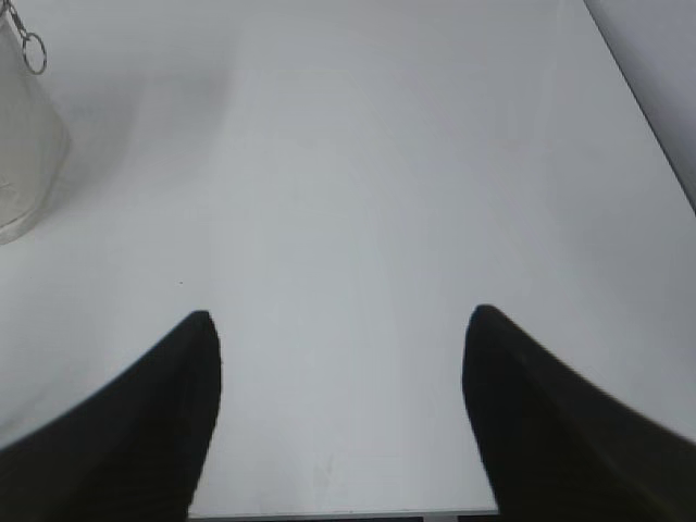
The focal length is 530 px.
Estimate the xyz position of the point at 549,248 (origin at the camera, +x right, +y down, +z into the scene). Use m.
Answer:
(0.151, 0.006, 0.406)

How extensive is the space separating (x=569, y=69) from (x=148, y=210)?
1.383ft

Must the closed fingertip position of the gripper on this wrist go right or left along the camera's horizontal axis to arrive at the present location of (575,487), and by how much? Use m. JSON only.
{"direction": "right", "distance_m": 0.030}

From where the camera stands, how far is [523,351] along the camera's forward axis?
0.315 ft

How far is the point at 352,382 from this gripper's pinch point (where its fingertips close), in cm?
23.2

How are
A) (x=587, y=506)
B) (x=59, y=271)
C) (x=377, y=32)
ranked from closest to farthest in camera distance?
(x=587, y=506) < (x=59, y=271) < (x=377, y=32)

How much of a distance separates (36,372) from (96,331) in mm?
42

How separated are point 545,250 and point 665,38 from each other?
277 millimetres

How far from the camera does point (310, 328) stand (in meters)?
0.37

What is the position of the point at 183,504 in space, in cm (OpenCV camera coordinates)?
(-3.0, 4.7, 9.7)

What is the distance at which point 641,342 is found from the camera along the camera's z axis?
36.1cm

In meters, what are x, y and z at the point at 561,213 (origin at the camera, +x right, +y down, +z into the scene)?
(0.168, -0.022, 0.427)

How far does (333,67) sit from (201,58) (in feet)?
0.44

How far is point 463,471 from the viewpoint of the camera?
0.31 metres

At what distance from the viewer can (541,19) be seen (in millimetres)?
589

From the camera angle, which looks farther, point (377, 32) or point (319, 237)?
point (377, 32)

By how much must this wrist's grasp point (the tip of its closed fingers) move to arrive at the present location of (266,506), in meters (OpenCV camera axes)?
(-0.046, 0.123, 0.180)

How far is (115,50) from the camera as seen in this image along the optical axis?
0.55 m

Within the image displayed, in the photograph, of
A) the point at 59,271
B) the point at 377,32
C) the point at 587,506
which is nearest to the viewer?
the point at 587,506

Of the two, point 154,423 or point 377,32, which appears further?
point 377,32

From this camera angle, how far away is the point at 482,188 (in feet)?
1.45

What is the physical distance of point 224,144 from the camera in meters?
0.47

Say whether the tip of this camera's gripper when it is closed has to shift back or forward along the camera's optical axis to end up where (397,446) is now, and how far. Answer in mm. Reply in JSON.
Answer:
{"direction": "forward", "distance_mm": 199}

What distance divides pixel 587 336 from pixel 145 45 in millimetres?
501

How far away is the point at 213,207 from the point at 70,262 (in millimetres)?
111

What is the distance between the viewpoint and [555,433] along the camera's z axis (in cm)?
7.6
